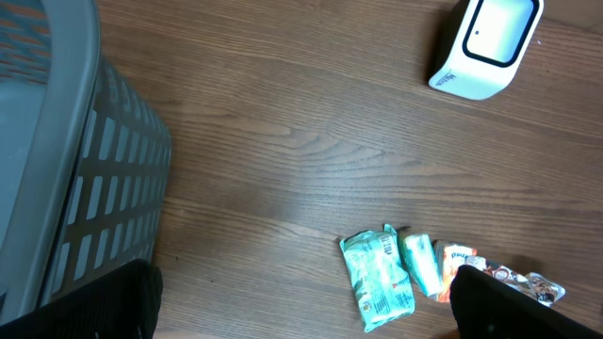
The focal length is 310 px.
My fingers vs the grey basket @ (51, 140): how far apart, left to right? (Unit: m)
About 0.100 m to the left.
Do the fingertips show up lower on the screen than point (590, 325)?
No.
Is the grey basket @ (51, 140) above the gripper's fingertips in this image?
Yes.
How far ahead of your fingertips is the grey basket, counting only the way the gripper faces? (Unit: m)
Roughly 0.042 m.
